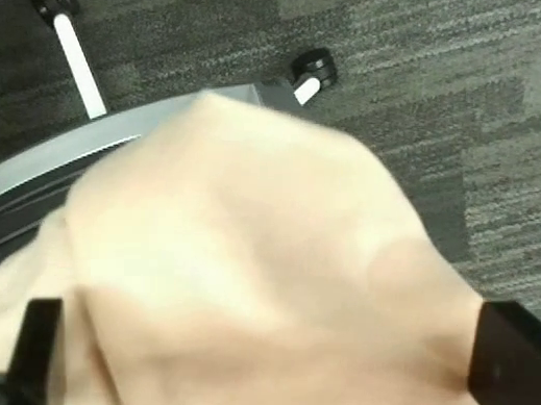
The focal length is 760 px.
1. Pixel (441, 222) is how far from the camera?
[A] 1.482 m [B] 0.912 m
A
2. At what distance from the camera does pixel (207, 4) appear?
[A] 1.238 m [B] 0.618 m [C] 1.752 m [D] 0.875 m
A
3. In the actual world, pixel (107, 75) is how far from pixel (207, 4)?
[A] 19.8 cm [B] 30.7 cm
A
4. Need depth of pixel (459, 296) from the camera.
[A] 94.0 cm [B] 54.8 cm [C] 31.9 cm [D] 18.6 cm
D
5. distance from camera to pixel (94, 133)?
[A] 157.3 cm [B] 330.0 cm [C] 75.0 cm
C
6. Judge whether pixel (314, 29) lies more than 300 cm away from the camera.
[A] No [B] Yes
A
